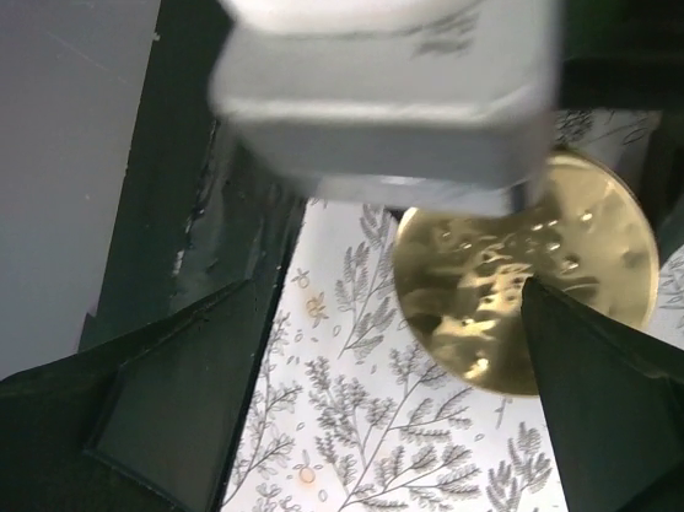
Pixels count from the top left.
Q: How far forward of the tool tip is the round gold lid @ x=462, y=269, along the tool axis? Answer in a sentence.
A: Measured along the approach axis, the fingertips are short of the round gold lid @ x=462, y=269 by 0.8 cm.
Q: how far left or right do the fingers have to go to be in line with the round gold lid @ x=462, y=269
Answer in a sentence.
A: In the left-right direction, the round gold lid @ x=462, y=269 is displaced from the claw by 2.3 cm to the right.
